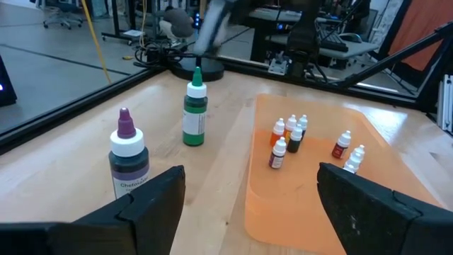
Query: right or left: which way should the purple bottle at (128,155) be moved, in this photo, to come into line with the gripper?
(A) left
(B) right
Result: B
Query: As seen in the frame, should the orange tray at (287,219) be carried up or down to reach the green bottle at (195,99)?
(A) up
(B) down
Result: A
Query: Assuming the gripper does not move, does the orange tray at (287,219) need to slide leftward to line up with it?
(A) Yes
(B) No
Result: A
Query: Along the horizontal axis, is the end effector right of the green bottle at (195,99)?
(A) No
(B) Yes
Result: B
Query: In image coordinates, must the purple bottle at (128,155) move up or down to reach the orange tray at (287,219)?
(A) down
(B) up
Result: A
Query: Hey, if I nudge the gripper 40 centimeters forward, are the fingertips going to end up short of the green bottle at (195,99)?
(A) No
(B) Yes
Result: A
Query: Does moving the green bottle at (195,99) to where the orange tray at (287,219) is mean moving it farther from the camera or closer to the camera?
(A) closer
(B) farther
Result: A
